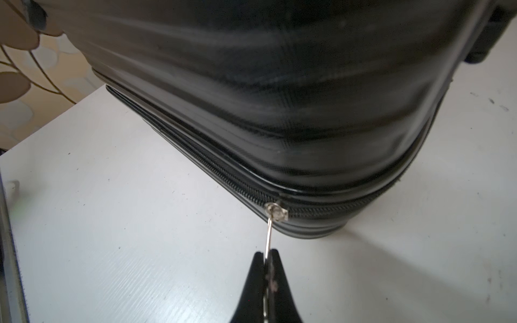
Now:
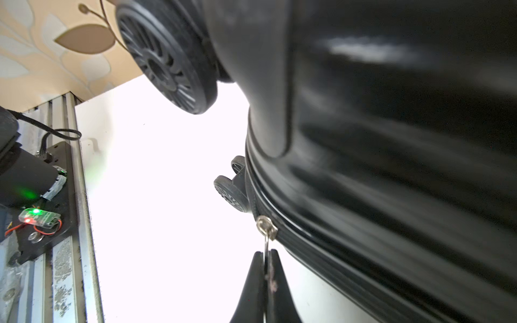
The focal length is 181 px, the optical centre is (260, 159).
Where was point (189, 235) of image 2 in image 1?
[111, 234]
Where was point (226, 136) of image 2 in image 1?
[146, 141]
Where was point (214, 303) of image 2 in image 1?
[130, 278]
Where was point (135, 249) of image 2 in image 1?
[60, 262]
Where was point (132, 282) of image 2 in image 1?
[57, 290]
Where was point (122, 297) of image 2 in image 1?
[48, 305]
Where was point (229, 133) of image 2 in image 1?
[148, 139]
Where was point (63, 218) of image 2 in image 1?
out of view
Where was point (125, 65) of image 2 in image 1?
[48, 104]
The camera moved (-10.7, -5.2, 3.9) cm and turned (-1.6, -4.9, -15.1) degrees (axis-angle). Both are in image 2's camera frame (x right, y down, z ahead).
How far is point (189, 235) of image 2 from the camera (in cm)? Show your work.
In image 1: (111, 234)
Lens distortion: small
With the camera's turn undone = (111, 234) rotated by (1.6, 4.9, 15.1) degrees = (124, 187)
Disparity in x = 124 - 189 = -65 px
Pixels from centre = 124 - 260 = -136 px
Depth = (focal length · move right - pixels from centre · move ahead) / disparity = (181 · (-10.7) - (-136) · 3.9) / (-65) = (-1936.7 - (-530.4)) / (-65) = -1406.3 / (-65) = 21.6 cm
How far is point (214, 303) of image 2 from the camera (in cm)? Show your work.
In image 1: (130, 278)
Lens distortion: small, but non-square pixels can throw off triangulation
Depth by eye ≈ 17.5 cm
